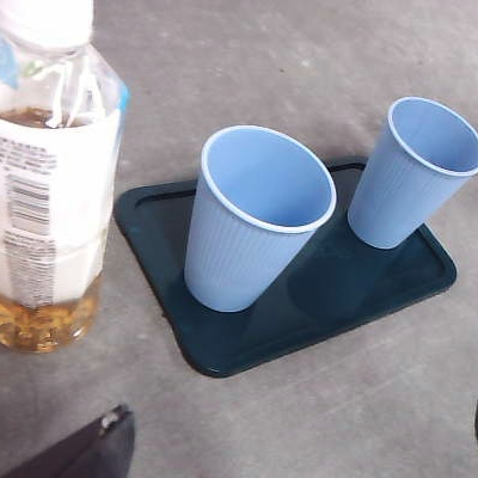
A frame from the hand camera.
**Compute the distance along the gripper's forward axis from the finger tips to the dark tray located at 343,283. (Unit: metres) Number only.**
0.304

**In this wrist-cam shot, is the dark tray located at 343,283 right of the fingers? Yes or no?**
yes

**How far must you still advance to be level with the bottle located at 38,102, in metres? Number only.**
0.102

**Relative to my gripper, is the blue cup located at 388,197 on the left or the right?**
right

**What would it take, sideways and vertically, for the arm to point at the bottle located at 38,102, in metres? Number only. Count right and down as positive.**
(-0.097, -0.065)

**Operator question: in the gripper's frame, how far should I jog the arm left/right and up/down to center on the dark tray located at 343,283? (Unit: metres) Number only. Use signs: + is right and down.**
(0.029, 0.079)

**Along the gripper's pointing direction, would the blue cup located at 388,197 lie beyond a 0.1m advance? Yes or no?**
yes

